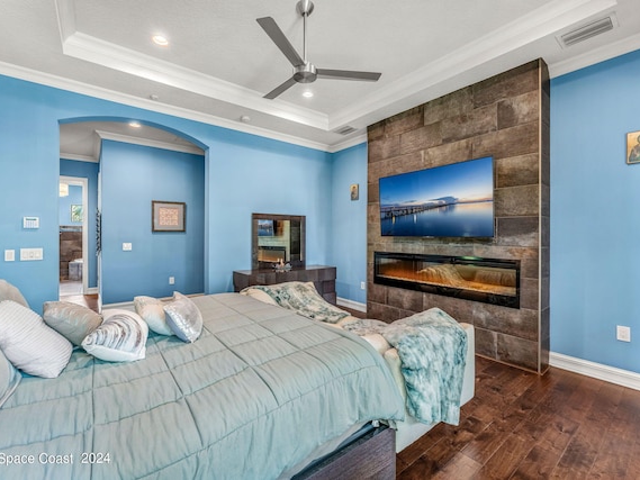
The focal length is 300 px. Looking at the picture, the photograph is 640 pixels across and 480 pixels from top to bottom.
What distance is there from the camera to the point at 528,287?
112 inches

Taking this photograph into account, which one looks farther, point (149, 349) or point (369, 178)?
point (369, 178)

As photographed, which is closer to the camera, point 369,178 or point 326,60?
point 326,60

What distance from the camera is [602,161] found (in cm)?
267

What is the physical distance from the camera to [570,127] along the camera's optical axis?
283cm

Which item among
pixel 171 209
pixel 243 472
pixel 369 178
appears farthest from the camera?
pixel 171 209

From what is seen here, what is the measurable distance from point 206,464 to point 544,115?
12.0 feet

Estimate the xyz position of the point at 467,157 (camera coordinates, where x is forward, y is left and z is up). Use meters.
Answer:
(3.30, -1.62, 0.91)

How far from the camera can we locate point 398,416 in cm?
151

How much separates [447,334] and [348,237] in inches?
133

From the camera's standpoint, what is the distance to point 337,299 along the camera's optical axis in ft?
17.1

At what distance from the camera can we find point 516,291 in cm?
292

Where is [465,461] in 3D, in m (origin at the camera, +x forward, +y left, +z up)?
(1.68, -0.81, -1.24)

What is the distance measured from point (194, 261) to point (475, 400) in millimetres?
4831

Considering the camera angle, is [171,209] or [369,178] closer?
[369,178]

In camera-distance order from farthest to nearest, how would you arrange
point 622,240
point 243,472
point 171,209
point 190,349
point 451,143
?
point 171,209 → point 451,143 → point 622,240 → point 190,349 → point 243,472

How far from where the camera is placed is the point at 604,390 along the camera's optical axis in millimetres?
2472

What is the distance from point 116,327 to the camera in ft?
4.55

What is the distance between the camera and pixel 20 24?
2.20 meters

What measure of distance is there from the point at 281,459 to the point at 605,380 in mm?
3043

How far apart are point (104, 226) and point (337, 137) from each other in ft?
13.4

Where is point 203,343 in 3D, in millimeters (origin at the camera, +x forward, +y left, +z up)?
(1590, 640, -563)

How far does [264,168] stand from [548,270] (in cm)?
377
